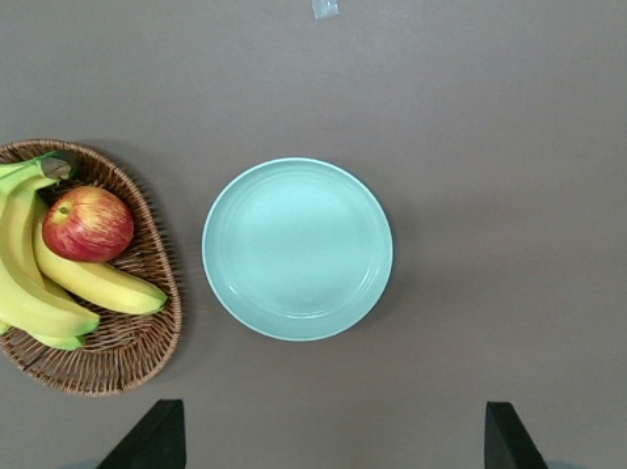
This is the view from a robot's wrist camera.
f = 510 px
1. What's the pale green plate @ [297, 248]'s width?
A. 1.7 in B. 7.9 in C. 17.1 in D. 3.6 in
B
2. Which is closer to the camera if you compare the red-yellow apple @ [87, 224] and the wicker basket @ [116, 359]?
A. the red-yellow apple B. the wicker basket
A
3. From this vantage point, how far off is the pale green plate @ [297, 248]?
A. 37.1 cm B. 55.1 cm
B
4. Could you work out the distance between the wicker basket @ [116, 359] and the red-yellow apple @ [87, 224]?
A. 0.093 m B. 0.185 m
B
